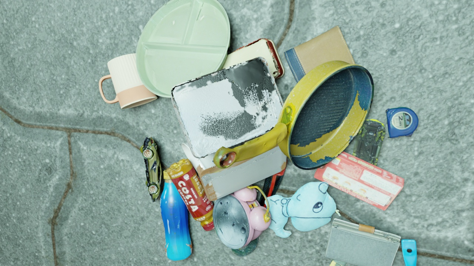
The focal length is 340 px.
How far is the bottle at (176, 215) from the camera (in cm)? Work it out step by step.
Edge pixels: (165, 170), (176, 260)
True size ≈ 22.0 cm
Apparent size = √((176 - 165)² + (260 - 170)²) = 91 px
Distance from the camera = focal length × true size / apparent size = 340 × 22.0 / 91 = 82.2 cm
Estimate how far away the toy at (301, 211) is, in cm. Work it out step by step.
Edge pixels: (268, 227), (335, 204)
True size ≈ 15.0 cm
Apparent size = √((335 - 268)² + (227 - 204)²) = 71 px
Distance from the camera = focal length × true size / apparent size = 340 × 15.0 / 71 = 71.8 cm
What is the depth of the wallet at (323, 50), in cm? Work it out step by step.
Edge pixels: (290, 68), (346, 43)
True size ≈ 12.0 cm
Apparent size = √((346 - 290)² + (68 - 43)²) = 61 px
Distance from the camera = focal length × true size / apparent size = 340 × 12.0 / 61 = 66.9 cm
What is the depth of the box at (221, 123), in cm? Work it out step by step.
Edge pixels: (213, 72), (255, 182)
True size ≈ 21.6 cm
Apparent size = √((255 - 213)² + (182 - 72)²) = 118 px
Distance from the camera = focal length × true size / apparent size = 340 × 21.6 / 118 = 62.2 cm
